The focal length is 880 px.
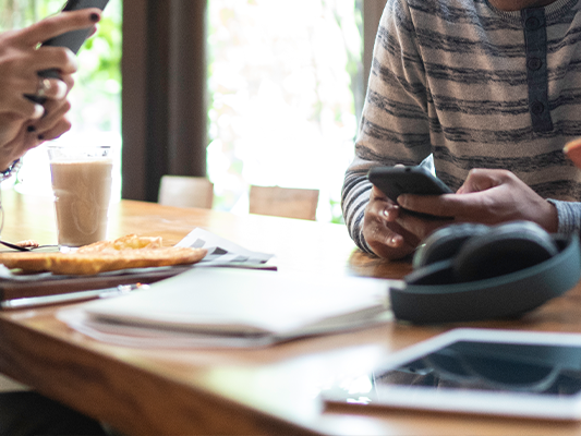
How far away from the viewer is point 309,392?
0.53m

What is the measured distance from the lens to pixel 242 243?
1432mm

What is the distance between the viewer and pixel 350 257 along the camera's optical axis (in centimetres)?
123

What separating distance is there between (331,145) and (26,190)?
1.72 m

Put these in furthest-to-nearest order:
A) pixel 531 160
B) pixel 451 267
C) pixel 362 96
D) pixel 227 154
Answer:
pixel 227 154
pixel 362 96
pixel 531 160
pixel 451 267

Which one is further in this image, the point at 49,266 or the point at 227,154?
the point at 227,154

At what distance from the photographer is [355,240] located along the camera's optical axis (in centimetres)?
131

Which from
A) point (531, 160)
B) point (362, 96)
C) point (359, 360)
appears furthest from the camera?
point (362, 96)

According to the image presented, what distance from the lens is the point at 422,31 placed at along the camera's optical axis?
1586mm

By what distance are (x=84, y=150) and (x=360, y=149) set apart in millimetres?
570

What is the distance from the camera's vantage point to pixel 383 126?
1.63 m

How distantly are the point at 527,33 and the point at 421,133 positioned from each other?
0.27 metres

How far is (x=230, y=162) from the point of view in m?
4.22

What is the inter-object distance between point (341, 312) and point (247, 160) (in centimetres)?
346

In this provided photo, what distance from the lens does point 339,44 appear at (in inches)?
141

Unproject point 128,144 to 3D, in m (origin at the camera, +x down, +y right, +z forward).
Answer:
(-0.37, -0.81, 4.53)

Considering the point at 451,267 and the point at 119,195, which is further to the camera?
the point at 119,195

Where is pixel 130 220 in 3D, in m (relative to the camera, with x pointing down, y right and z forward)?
(0.01, -0.33, 1.89)

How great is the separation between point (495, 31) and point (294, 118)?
7.68 feet

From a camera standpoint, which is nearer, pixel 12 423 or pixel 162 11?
pixel 12 423

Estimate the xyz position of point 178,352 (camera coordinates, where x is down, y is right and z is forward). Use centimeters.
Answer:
(10, -8, 64)

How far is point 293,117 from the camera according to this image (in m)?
3.86

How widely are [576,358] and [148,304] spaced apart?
1.14 feet
